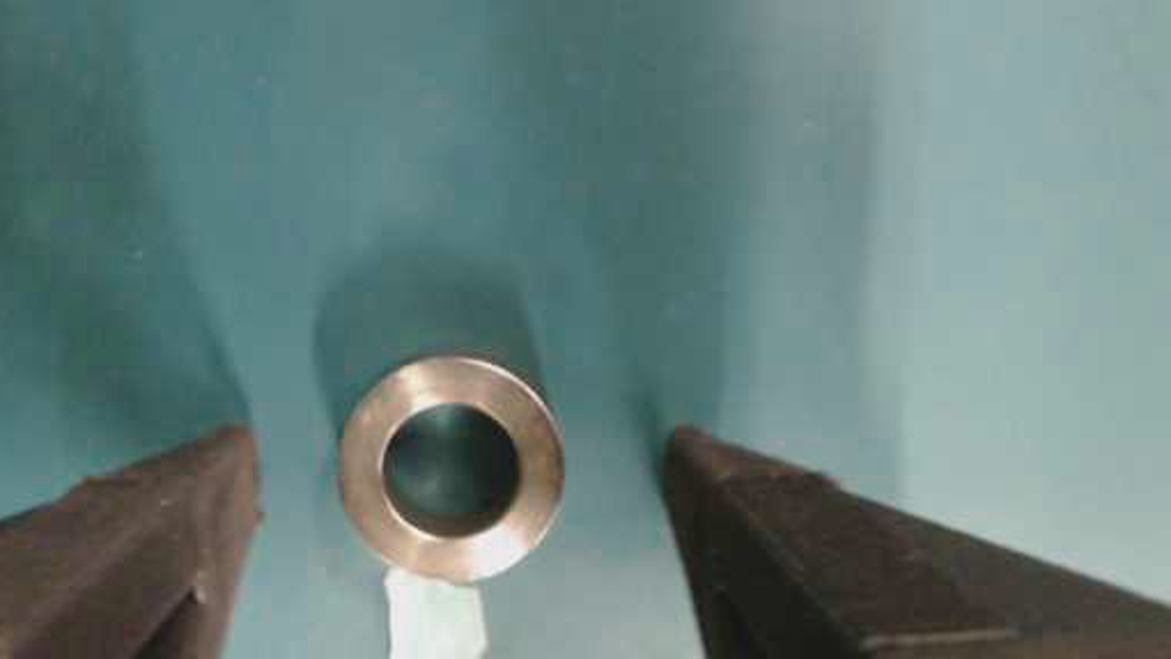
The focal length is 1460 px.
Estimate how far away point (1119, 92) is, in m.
0.16
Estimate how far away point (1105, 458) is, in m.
0.16
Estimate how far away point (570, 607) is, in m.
0.17
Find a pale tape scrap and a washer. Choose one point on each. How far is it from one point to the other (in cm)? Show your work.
Pale tape scrap: at (432, 641), depth ~ 16.7 cm
Washer: at (451, 464), depth ~ 16.2 cm
Offset in the image plane ~ 2.1 cm
Depth offset = 16.7 - 16.2 = 0.5 cm
Total distance = sqrt(offset in the image plane**2 + depth offset**2) = sqrt(2.1**2 + 0.5**2) = 2.2 cm
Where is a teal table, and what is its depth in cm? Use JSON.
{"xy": [1080, 196], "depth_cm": 15.8}
